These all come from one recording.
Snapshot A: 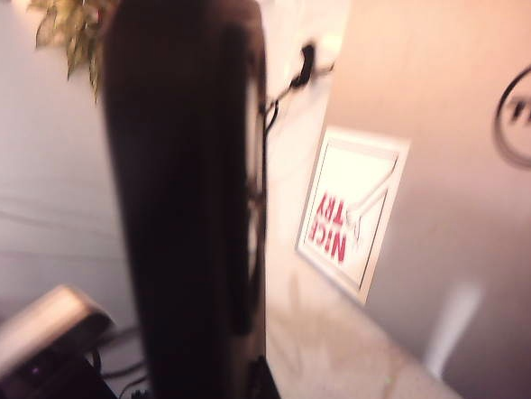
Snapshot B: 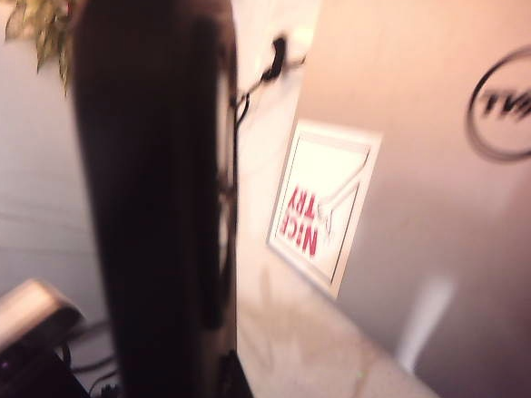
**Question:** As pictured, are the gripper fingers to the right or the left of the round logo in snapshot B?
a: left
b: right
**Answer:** a: left

